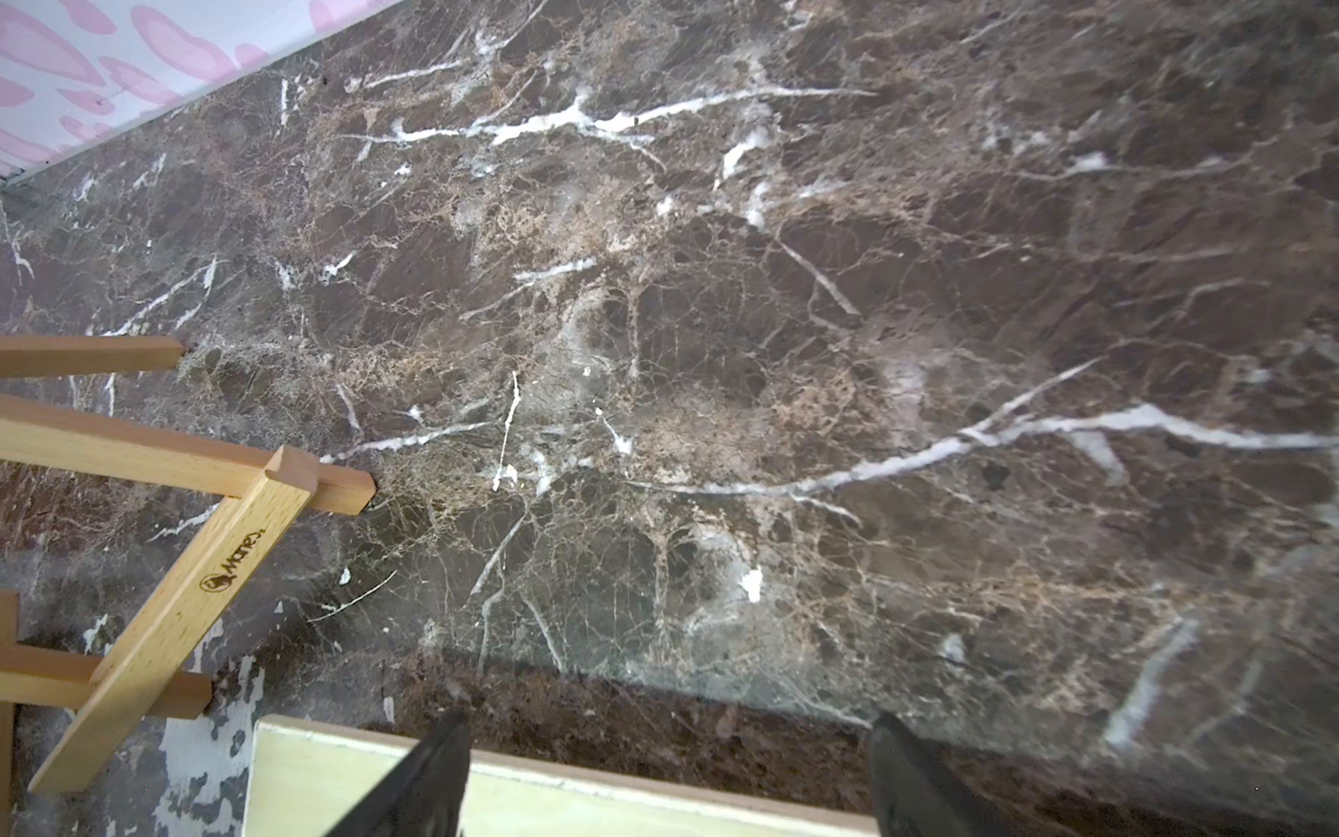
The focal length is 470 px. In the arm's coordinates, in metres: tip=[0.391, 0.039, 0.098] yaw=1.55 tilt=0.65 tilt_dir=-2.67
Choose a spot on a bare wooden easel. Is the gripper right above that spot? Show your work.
Bare wooden easel: at (132, 684)
Where the gripper would land: (759, 584)
Offset right in the image ≈ -0.275 m
Offset up in the image ≈ -0.052 m
Image right, in the arm's axes = (cos(yaw), sin(yaw)) = (cos(1.55), sin(1.55)) = (0.021, 1.000)
Image up, in the arm's axes = (-sin(yaw), cos(yaw)) = (-1.000, 0.021)
Move = offset right · image right + offset up · image up = -0.275 · (0.021, 1.000) + (-0.052) · (-1.000, 0.021) = (0.046, -0.276) m
New position = tip + move = (0.391, 0.039) + (0.046, -0.276) = (0.437, -0.237) m
Length of the move = √(0.046² + (-0.276)²) = 0.280 m
Lined up (within 0.02 m)? 0.280 ≥ 0.02, so no
